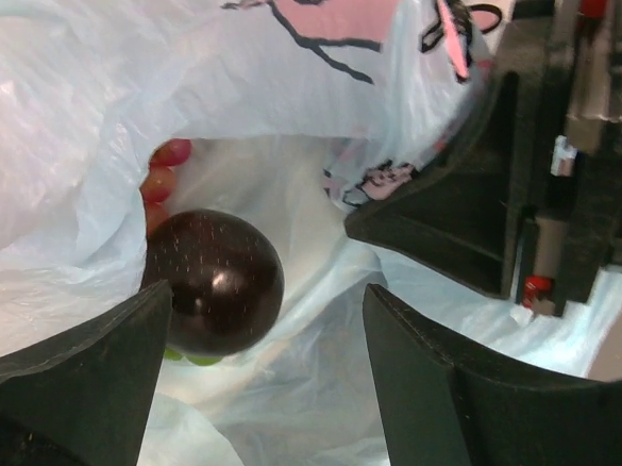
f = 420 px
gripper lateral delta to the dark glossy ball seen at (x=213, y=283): 2 cm left
